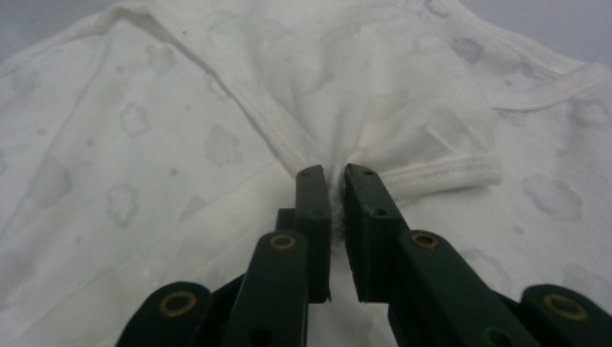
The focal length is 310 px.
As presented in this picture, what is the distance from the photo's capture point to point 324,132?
0.11 m

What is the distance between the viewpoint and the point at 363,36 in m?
0.13

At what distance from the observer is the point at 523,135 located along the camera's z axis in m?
0.13

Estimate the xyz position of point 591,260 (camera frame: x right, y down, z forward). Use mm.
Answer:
(101, 31, 110)

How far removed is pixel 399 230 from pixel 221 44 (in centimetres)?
12.3

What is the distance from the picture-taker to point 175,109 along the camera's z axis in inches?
5.37

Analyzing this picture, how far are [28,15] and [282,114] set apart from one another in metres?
0.16

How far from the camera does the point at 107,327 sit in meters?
0.10

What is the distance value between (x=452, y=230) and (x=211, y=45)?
0.13 meters

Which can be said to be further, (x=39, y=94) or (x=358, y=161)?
(x=39, y=94)

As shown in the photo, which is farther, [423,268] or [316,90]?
[316,90]

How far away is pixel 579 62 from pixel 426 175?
111 millimetres

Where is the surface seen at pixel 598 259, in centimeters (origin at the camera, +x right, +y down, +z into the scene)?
(10.3, 3.0, 11.0)

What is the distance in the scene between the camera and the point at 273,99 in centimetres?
12.6

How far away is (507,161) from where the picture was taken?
0.12 m

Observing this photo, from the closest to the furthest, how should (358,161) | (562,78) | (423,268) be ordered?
(423,268)
(358,161)
(562,78)

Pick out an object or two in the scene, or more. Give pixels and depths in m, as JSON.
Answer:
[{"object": "shirt", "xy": [404, 109], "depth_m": 0.104}]

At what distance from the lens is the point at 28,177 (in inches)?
4.84
